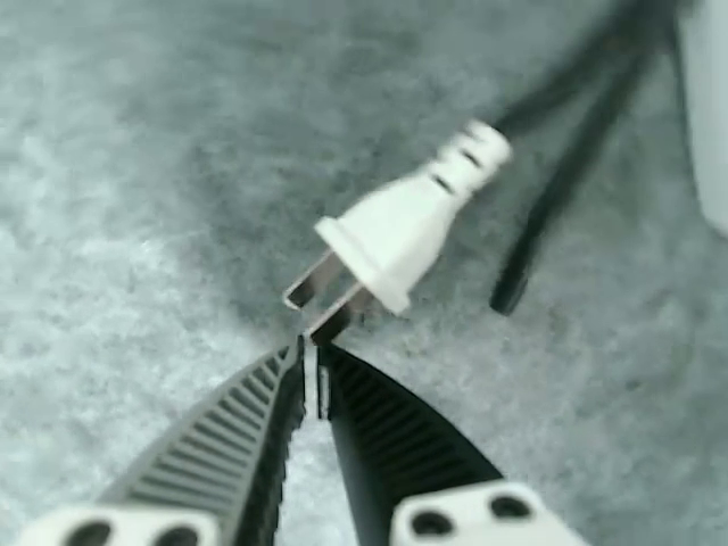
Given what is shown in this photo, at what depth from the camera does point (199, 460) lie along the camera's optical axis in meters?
0.085

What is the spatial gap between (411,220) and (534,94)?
3.6 centimetres

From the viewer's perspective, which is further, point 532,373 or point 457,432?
point 532,373

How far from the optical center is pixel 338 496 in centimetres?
14.2

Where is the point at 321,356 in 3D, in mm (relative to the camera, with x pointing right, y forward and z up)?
(-10, 117, -19)

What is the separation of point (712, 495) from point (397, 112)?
0.473 feet

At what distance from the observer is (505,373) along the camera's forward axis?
0.423 feet

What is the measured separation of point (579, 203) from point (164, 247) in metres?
0.091

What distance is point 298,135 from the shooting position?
0.104 m

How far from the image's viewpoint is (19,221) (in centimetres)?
10.8

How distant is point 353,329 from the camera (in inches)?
4.80

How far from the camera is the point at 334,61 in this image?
0.323 feet

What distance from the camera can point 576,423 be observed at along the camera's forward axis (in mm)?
136

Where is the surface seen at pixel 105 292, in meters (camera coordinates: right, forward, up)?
(-0.058, 0.115, -0.005)

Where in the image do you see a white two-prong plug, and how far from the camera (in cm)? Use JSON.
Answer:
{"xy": [398, 233], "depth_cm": 9.6}

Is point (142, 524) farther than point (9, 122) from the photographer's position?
No

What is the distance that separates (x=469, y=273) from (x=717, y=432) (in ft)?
0.287

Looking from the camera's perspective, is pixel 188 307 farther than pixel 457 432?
Yes
